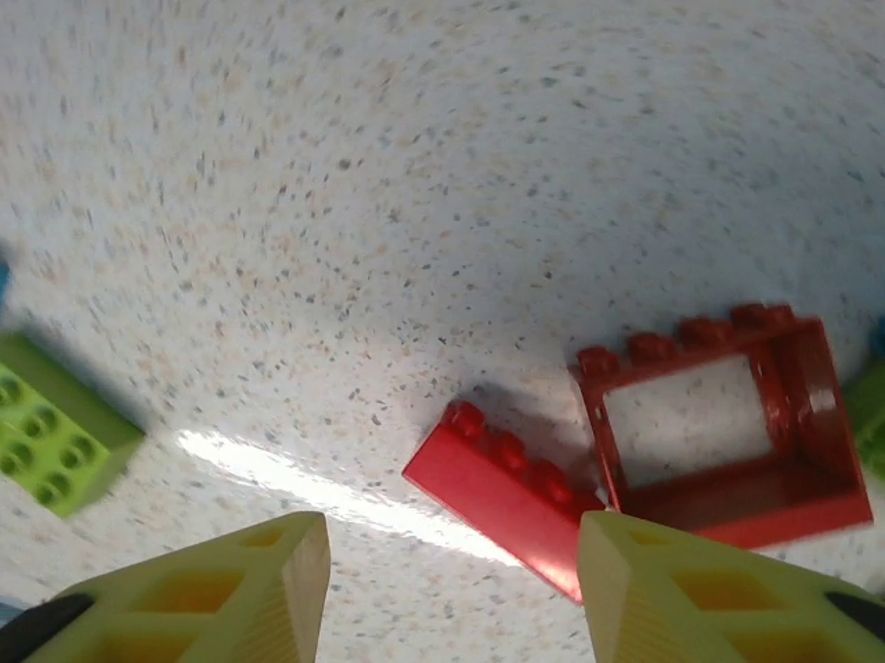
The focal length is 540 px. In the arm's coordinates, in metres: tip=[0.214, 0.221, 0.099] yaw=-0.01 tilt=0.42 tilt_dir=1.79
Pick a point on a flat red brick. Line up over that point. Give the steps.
Flat red brick: pixel (519, 499)
Spot straight below the gripper: (473, 449)
Offset right in the image ≈ 0.013 m
Offset up in the image ≈ -0.015 m
Image right, in the arm's axes = (cos(yaw), sin(yaw)) = (cos(-0.01), sin(-0.01)) = (1.000, -0.010)
Image up, in the arm's axes = (-sin(yaw), cos(yaw)) = (0.010, 1.000)
Move = offset right × image right + offset up × image up = 0.013 × (1.000, -0.010) + (-0.015) × (0.010, 1.000) = (0.013, -0.015) m
Target = tip + move = (0.214, 0.221) + (0.013, -0.015) = (0.227, 0.206) m
Distance to move = √(0.013² + (-0.015)²) = 0.01985 m
Lined up to begin with (within 0.02 m)? 0.01985 < 0.02, so yes
